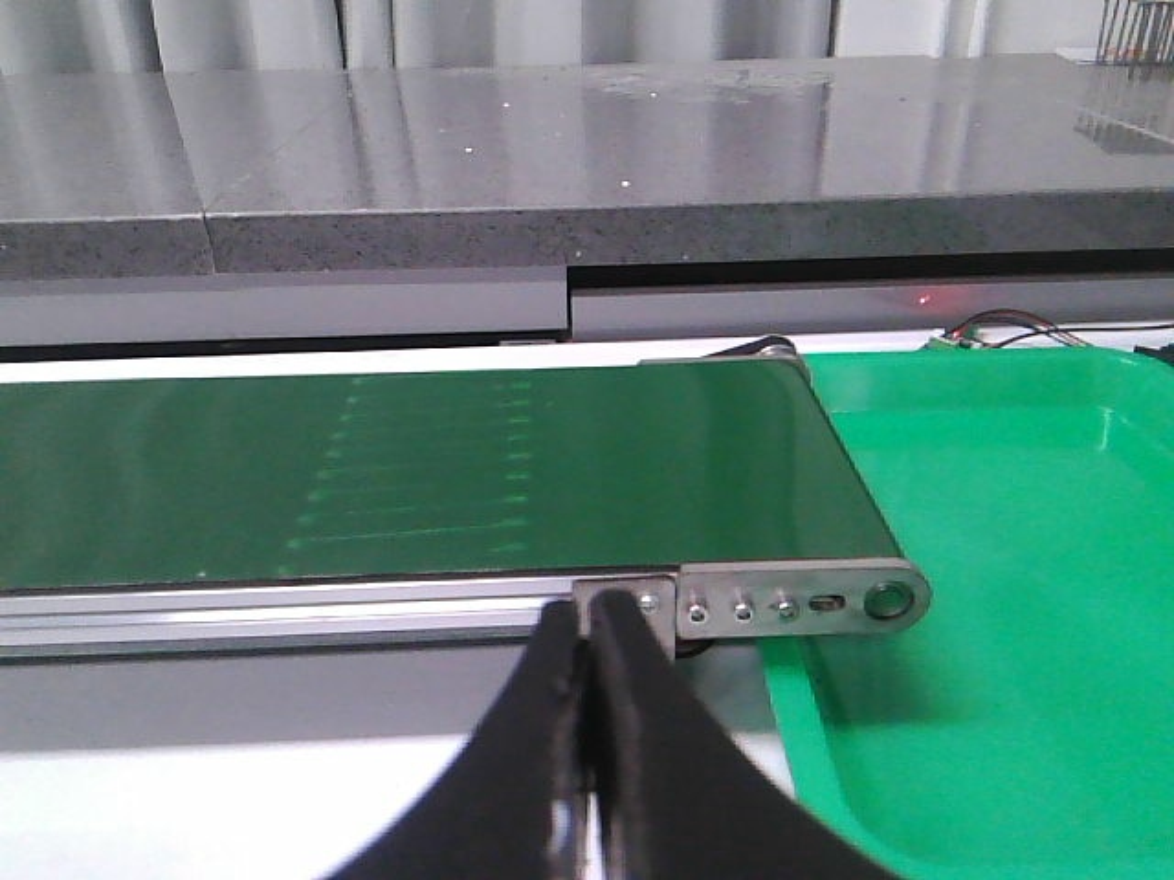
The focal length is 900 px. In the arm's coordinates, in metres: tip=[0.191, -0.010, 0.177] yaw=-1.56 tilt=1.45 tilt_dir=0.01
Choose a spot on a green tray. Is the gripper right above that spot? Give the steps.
Green tray: at (991, 550)
Spot straight below the gripper: below the picture
Error right in the picture ≈ 0.175 m
Error up in the picture ≈ 0.241 m
Picture right, in the arm's axes = (cos(yaw), sin(yaw)) = (cos(-1.56), sin(-1.56)) = (0.011, -1.000)
Picture up, in the arm's axes = (-sin(yaw), cos(yaw)) = (1.000, 0.011)
Move = error right * picture right + error up * picture up = 0.175 * (0.011, -1.000) + 0.241 * (1.000, 0.011) = (0.243, -0.172) m
Goal = tip + move = (0.191, -0.010) + (0.243, -0.172) = (0.434, -0.182) m
Length of the move = sqrt(0.243^2 + (-0.172)^2) = 0.298 m
Lined up (within 0.02 m)? 0.298 >= 0.02, so no
